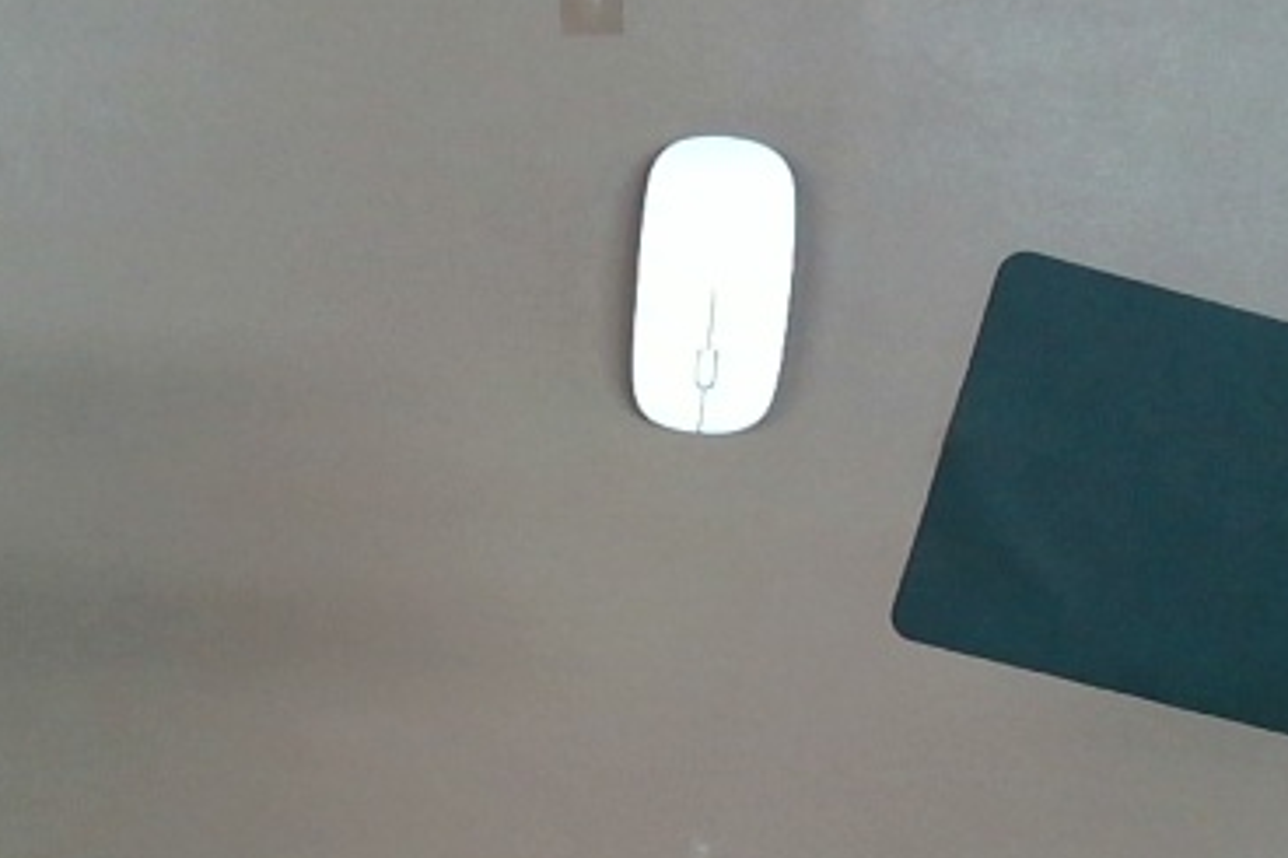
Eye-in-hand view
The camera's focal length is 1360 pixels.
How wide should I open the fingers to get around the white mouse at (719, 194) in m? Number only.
0.057
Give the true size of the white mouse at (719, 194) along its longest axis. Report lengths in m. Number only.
0.113
